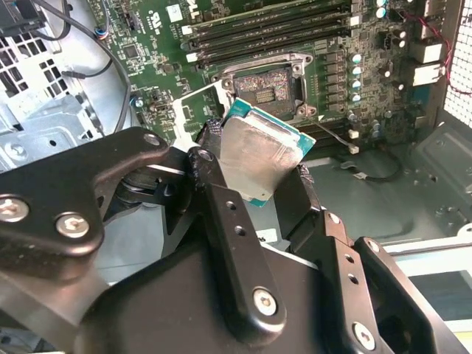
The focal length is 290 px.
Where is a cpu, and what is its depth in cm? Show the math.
Pixel: (258, 155)
Edge pixels: (221, 134), (286, 173)
Span in the image = sqrt((286 - 221)^2 + (173 - 134)^2) = 76 px
Real span: about 3.9 cm
Depth = focal length * real span / span in the image = 290 * 3.9 / 76 = 14.9 cm
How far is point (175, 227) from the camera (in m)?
0.10
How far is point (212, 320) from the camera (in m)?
0.06
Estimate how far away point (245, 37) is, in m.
0.27
